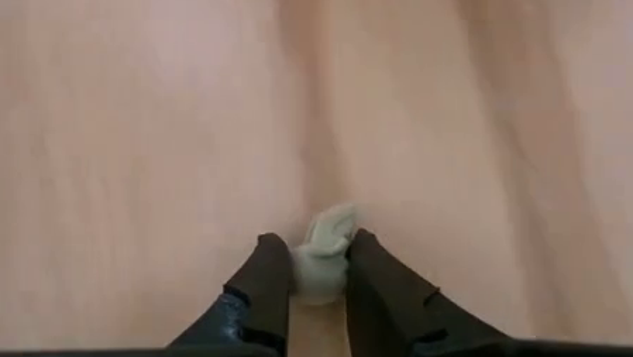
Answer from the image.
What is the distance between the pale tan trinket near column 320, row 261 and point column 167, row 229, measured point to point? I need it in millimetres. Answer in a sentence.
The real-world distance between the pale tan trinket near column 320, row 261 and point column 167, row 229 is approximately 39 mm.
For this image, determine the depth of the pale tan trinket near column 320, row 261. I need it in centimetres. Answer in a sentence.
In camera coordinates, the pale tan trinket near column 320, row 261 has a depth of 9.8 cm.
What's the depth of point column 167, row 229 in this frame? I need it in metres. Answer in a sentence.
Looking through the camera, point column 167, row 229 is about 0.108 m away.
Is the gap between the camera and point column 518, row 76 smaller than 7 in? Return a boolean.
true
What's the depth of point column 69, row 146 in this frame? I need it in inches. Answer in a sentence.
Point column 69, row 146 lies at roughly 4.4 in from the camera.
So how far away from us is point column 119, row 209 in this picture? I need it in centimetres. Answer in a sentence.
The distance from the camera to point column 119, row 209 is 10.9 cm.
